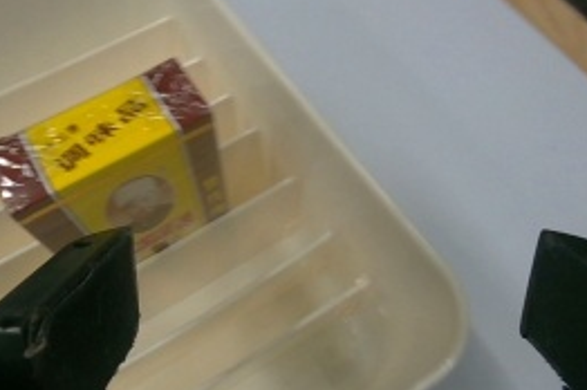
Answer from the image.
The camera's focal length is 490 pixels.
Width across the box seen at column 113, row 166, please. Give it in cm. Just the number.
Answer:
5.7
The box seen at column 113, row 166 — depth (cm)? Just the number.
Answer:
12.8
